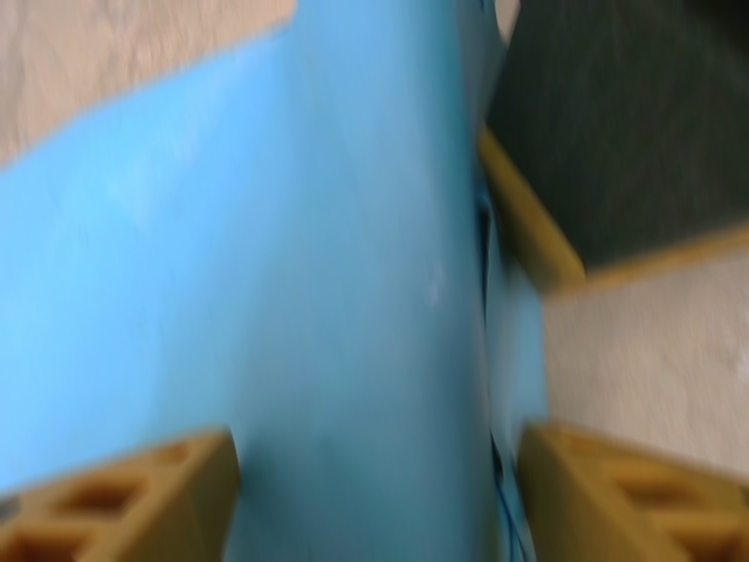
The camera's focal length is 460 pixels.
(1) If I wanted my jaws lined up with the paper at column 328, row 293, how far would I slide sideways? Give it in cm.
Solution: Left: 0.9 cm
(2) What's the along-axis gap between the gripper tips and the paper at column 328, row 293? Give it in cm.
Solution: Around 1.3 cm
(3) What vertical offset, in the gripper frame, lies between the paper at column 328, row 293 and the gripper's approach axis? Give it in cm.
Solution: Up: 2.8 cm
